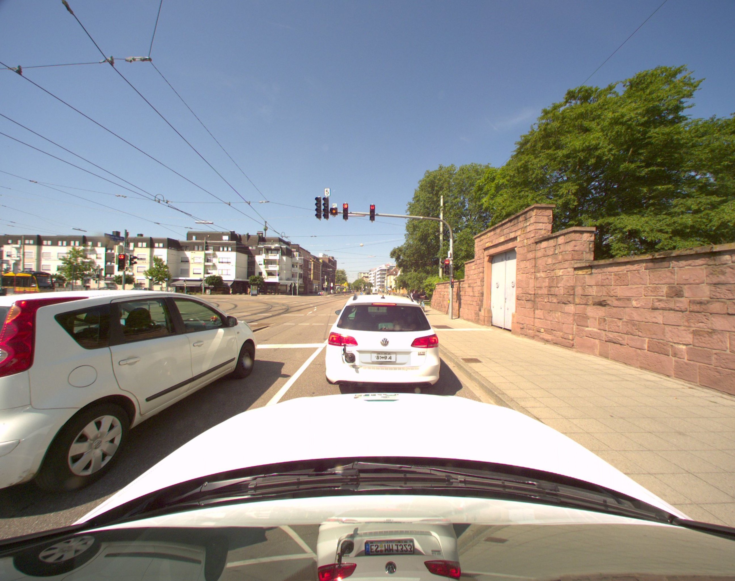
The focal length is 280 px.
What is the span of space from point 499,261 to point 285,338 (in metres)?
8.42

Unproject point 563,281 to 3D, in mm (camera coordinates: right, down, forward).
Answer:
(4649, -180, 6704)

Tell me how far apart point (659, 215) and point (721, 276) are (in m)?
10.9

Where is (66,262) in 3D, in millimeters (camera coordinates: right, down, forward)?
(-58051, -4926, 52108)

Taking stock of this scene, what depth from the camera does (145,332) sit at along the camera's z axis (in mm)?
3205

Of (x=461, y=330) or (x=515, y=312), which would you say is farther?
(x=461, y=330)

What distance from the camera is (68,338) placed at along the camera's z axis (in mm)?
2152

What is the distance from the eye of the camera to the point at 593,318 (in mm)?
5821

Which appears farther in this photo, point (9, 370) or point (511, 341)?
point (511, 341)

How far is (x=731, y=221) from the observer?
28.6 feet

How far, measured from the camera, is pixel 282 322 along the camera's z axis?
12.7 m

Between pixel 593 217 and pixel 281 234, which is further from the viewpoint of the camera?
pixel 281 234

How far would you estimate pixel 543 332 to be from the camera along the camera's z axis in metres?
7.51

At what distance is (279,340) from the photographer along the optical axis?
8.21 metres

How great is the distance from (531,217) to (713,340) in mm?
5094

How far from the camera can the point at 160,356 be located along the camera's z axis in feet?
9.53

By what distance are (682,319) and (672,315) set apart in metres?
0.14

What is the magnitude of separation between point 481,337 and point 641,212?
1011 cm

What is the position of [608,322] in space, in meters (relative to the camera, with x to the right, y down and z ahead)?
(4.69, 0.65, 5.47)

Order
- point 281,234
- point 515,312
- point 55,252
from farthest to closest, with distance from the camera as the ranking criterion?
point 55,252, point 281,234, point 515,312

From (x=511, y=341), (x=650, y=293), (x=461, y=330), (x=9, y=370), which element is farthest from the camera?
(x=461, y=330)

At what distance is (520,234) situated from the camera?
341 inches

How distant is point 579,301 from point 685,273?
7.18ft
